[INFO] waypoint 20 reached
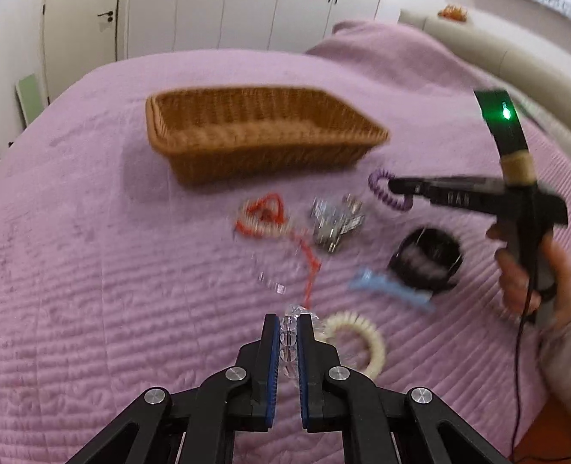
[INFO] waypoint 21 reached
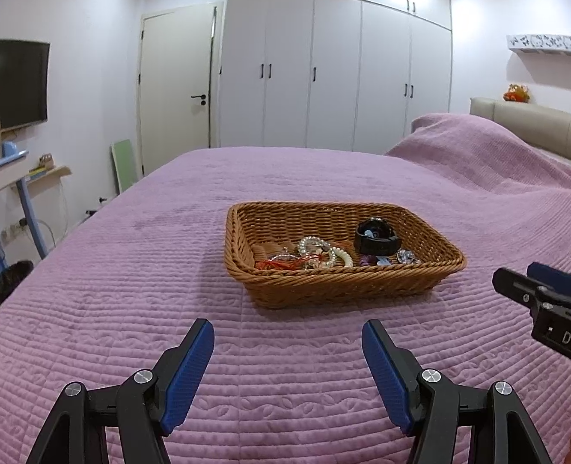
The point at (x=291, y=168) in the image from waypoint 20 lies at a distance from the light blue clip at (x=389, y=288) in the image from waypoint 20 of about 7.2 inches.
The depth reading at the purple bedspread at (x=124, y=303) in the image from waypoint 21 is 10.3 inches.
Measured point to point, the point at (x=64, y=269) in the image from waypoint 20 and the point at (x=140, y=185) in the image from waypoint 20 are 4.8 inches apart.
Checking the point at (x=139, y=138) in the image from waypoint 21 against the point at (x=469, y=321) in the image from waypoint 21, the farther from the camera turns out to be the point at (x=139, y=138) in the image from waypoint 21.
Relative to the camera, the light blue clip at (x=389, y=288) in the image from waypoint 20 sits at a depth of 8.0 inches.
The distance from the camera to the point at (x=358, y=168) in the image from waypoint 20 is 14.0 inches.
